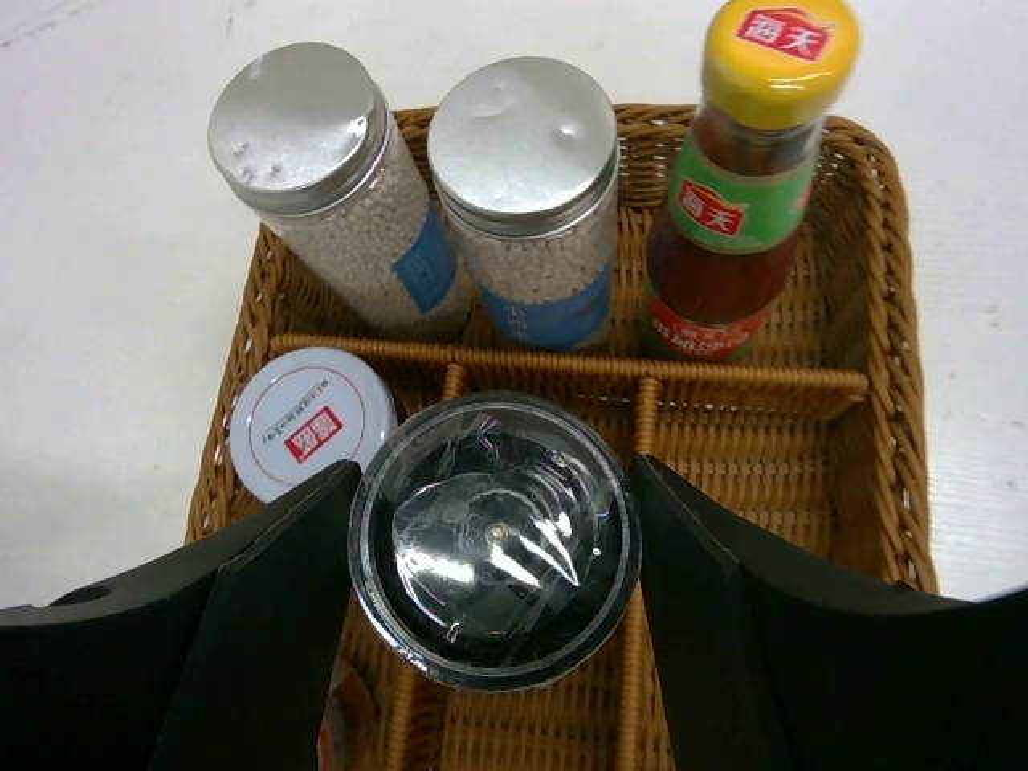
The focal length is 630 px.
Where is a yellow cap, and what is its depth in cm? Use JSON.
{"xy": [776, 60], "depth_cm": 13.7}
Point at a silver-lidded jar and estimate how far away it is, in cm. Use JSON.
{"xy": [522, 135], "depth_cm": 18.7}
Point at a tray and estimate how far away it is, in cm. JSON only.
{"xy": [805, 437], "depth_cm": 29.5}
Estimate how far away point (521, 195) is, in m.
0.182
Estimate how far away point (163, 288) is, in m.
0.376
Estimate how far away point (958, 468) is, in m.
0.291
